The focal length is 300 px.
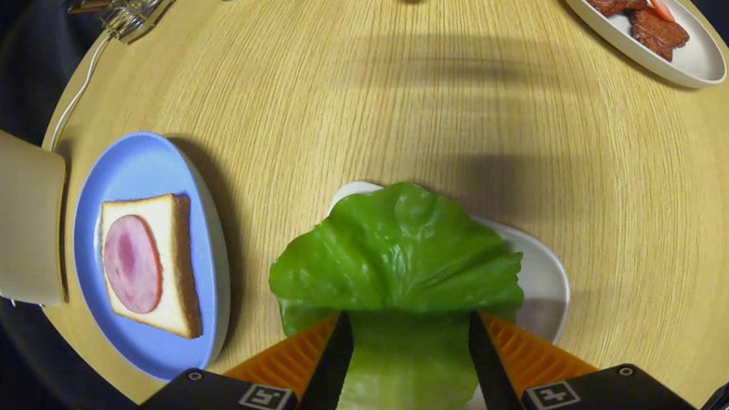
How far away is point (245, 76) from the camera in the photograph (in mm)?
206

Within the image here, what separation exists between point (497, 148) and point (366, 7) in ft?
0.560

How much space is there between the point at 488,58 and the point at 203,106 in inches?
8.55

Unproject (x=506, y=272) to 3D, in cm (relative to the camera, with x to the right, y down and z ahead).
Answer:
(6.5, 3.7, 12.8)

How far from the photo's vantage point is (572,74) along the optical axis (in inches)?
5.98

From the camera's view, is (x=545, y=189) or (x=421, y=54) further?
(x=421, y=54)

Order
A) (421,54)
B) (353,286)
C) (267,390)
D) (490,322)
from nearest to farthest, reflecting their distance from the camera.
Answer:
1. (267,390)
2. (490,322)
3. (353,286)
4. (421,54)

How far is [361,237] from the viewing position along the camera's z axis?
0.474 feet

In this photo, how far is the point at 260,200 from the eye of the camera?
182mm

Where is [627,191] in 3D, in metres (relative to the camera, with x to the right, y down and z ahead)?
(0.156, -0.008, 0.132)

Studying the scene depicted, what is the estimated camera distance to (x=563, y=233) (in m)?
0.139

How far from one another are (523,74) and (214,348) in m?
0.274

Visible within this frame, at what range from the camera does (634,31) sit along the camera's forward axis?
0.129 m

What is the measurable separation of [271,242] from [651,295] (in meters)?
0.241

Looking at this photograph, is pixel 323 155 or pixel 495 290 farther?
pixel 323 155

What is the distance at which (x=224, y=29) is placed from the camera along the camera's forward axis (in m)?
0.230

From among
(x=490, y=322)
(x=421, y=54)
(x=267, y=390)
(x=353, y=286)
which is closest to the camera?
(x=267, y=390)

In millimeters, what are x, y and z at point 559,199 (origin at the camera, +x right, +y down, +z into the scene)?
(106, -3, 143)

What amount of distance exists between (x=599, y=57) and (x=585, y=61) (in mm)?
18

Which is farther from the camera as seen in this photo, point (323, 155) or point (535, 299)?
point (323, 155)

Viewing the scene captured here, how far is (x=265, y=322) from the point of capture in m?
0.170

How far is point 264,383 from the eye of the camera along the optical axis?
0.083 metres

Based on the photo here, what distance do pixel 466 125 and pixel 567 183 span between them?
0.231ft
